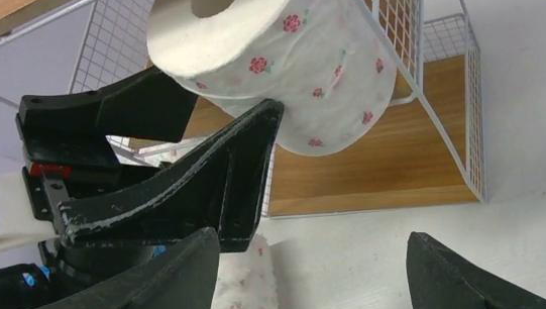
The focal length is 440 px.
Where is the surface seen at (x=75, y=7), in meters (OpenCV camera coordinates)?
(-0.101, -0.075, 0.241)

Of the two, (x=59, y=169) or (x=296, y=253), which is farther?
(x=296, y=253)

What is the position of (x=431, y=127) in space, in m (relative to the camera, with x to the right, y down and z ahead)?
(0.193, -0.033, 0.519)

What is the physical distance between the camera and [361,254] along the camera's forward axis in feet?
1.737

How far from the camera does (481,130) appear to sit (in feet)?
1.606

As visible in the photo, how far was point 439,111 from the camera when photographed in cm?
52.1

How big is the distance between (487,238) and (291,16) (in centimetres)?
36.3

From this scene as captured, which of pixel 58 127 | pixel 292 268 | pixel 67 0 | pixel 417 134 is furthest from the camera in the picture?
pixel 292 268

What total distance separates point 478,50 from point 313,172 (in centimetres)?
26.2

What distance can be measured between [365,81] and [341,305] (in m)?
0.354

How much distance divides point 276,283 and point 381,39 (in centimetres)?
43.0

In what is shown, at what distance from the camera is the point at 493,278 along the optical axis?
0.093 m

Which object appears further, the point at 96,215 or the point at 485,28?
the point at 485,28

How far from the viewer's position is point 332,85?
241 mm

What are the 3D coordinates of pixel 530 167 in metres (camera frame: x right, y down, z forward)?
(0.279, 0.013, 0.447)

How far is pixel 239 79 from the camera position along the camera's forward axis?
223mm

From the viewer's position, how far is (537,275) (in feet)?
1.333

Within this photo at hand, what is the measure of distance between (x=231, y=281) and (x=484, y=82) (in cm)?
38.6

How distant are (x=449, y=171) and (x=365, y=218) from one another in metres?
0.120

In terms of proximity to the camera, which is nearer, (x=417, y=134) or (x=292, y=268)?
(x=417, y=134)

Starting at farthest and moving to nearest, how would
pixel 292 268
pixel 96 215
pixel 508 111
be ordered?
pixel 292 268 → pixel 508 111 → pixel 96 215

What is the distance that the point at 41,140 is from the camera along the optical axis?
0.874 ft

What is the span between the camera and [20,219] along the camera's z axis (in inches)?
8.77
